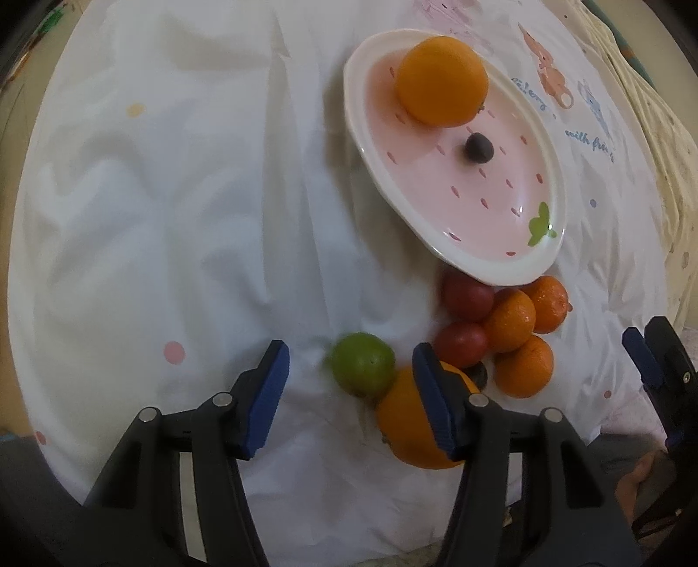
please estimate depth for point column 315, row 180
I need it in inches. 4.7 in
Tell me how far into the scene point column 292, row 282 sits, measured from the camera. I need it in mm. 118 mm
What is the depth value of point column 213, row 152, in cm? 10.5 cm
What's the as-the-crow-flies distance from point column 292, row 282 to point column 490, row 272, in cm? 10.5 cm
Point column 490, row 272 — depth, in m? 0.135 m
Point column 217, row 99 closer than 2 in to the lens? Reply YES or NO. NO
